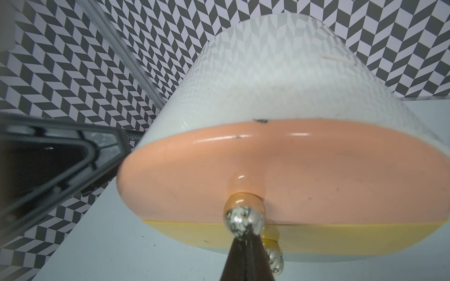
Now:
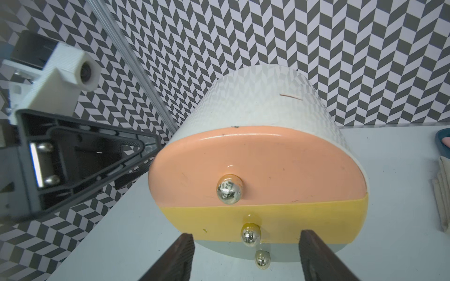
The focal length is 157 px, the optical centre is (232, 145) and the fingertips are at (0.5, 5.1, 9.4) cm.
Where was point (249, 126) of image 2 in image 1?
[290, 120]
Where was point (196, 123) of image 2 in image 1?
[185, 108]
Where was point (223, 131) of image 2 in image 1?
[238, 128]
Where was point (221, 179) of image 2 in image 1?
[230, 199]
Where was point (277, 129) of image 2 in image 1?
[347, 126]
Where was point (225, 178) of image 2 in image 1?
[236, 198]
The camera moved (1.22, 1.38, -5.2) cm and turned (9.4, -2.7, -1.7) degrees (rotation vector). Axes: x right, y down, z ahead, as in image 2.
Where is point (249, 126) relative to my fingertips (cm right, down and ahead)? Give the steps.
Match in image 1: (290, 120)
Lens distortion: small
Corrected for the turn = (290, 120) rotated by (-9.4, 2.7, 1.7) degrees = (298, 148)
Disparity in x = 298 - 249 = 49 px
Pixels from centre = 298 - 232 = 66 px
Depth = (focal length · move right - pixels from centre · move ahead) / disparity = (157 · 1.22 - 66 · (-5.2)) / 49 = (191.54 - (-343.2)) / 49 = 534.74 / 49 = 10.9 cm
Right of the camera = (x - centre x) · depth / focal length = (249 - 232) · 10.9 / 157 = 1.2 cm
Down from the camera = (y - centre y) · depth / focal length = (126 - 145) · 10.9 / 157 = -1.3 cm
From the fingertips = (right, down, depth) - fingertips = (1.2, -1.3, 10.9) - (0.5, 5.1, 9.4) = (0.7, -6.4, 1.5) cm
Between the fingers? no
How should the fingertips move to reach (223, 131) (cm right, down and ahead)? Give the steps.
Match in image 1: (238, 128)
Lens distortion: small
Corrected for the turn = (238, 128) rotated by (-9.4, 2.7, 1.7) degrees = (246, 154)
Disparity in x = 246 - 223 = 23 px
Pixels from centre = 246 - 232 = 14 px
Depth = (focal length · move right - pixels from centre · move ahead) / disparity = (157 · 1.22 - 14 · (-5.2)) / 23 = (191.54 - (-72.8)) / 23 = 264.34 / 23 = 11.5 cm
Right of the camera = (x - centre x) · depth / focal length = (223 - 232) · 11.5 / 157 = -0.7 cm
Down from the camera = (y - centre y) · depth / focal length = (131 - 145) · 11.5 / 157 = -1.0 cm
From the fingertips = (right, down, depth) - fingertips = (-0.7, -1.0, 11.5) - (0.5, 5.1, 9.4) = (-1.2, -6.1, 2.1) cm
Between the fingers? no
